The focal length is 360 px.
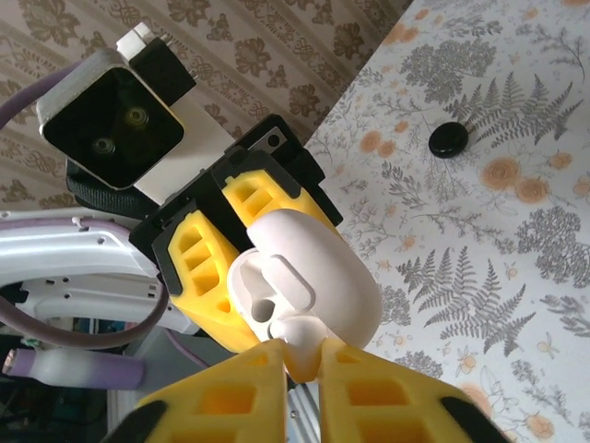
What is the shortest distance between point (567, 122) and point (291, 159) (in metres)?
0.355

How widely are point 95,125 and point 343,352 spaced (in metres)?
0.122

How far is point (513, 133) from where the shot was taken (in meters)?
0.415

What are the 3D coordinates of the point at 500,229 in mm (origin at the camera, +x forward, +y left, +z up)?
(386, -219, -9)

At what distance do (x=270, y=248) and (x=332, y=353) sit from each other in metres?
0.030

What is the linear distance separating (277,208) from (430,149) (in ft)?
1.285

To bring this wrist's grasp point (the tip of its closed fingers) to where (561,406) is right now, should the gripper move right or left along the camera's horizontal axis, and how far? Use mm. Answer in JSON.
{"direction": "right", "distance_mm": 220}

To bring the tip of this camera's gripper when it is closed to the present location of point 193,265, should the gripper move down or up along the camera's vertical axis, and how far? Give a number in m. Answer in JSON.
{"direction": "up", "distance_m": 0.019}

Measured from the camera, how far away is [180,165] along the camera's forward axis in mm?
181

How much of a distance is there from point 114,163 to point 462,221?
1.258 feet

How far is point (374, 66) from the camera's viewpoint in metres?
0.641

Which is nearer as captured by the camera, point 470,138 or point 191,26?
point 470,138

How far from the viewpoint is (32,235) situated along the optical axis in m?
0.299

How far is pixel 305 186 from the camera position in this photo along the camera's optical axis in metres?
0.190

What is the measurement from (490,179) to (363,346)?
39.1 cm

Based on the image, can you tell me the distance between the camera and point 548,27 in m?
0.433

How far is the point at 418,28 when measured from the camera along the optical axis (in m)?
0.598

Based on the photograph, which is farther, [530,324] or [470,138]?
[470,138]

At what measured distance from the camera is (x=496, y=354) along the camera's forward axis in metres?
0.345

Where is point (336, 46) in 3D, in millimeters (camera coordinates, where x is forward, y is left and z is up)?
(701, -77, 341)

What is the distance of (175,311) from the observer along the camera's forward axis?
0.433m

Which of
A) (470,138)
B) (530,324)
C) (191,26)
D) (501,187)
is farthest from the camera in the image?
(191,26)

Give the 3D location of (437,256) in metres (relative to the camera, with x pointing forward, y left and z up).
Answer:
(0.426, -0.166, -0.041)

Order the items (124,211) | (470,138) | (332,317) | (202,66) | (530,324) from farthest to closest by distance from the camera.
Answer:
1. (202,66)
2. (470,138)
3. (530,324)
4. (124,211)
5. (332,317)

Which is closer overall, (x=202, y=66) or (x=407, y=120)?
(x=407, y=120)

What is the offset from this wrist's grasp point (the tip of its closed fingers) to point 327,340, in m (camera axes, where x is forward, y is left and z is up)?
(-0.004, -0.006, 0.006)

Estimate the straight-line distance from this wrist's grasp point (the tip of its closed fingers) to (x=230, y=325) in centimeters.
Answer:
3.1
